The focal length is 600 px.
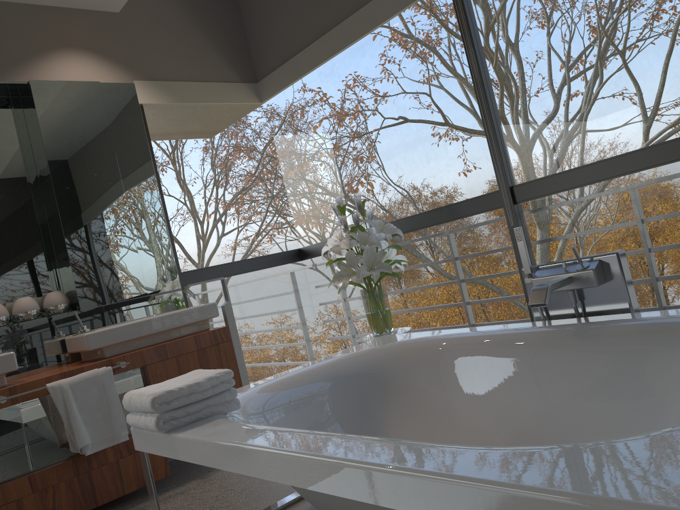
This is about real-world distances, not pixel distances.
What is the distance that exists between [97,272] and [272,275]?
20.2ft

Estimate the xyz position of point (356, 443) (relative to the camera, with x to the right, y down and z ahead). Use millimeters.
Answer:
(36, 418, 1339)

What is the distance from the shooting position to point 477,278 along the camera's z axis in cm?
672

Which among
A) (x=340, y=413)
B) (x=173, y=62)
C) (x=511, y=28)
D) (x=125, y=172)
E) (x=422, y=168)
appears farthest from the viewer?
(x=422, y=168)

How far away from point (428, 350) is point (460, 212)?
1008 mm

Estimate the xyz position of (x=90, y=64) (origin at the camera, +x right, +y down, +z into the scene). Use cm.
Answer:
(-152, -116, 363)

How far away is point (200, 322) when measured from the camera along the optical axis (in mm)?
3419

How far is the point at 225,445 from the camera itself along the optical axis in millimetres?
1630

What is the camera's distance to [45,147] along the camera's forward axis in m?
3.36

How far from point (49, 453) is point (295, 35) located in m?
2.88

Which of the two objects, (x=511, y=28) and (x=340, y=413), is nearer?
(x=340, y=413)

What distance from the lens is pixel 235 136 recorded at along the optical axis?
82.8 feet

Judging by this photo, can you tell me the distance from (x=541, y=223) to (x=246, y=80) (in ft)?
38.1

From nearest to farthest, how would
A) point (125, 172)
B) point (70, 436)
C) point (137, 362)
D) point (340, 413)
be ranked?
point (340, 413), point (70, 436), point (137, 362), point (125, 172)

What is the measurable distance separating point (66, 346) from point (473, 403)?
7.10 ft

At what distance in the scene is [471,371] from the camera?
238cm

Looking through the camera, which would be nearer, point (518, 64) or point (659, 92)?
point (659, 92)

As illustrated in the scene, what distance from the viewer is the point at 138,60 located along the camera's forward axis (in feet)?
12.6

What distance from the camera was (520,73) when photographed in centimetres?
1552

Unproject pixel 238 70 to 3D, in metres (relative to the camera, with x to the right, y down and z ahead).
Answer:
(-0.73, -1.33, 4.33)

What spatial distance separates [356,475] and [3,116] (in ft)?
10.7

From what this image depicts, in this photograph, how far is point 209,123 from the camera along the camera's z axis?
10129 millimetres
